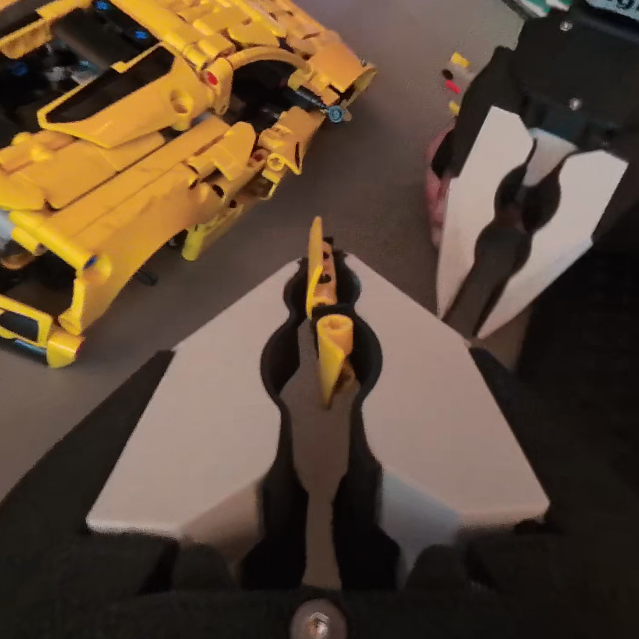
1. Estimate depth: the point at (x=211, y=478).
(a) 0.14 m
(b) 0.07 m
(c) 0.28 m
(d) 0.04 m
(b) 0.07 m
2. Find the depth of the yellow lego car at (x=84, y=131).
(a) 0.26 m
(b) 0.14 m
(b) 0.14 m
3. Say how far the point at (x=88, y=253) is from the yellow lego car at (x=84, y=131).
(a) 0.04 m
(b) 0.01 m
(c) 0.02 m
(a) 0.04 m
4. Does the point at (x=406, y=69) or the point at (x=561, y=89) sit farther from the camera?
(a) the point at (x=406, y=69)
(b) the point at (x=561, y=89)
(a) the point at (x=406, y=69)
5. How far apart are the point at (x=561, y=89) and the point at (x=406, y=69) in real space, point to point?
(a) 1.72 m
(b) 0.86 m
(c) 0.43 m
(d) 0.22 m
(d) 0.22 m
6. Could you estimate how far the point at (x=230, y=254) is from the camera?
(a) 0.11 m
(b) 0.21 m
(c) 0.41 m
(b) 0.21 m
